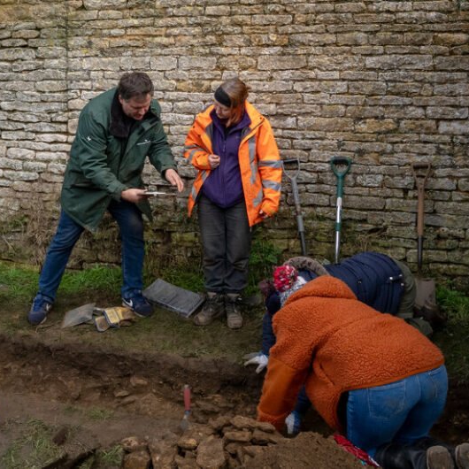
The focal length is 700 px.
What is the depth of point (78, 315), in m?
6.02
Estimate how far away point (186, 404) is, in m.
4.60
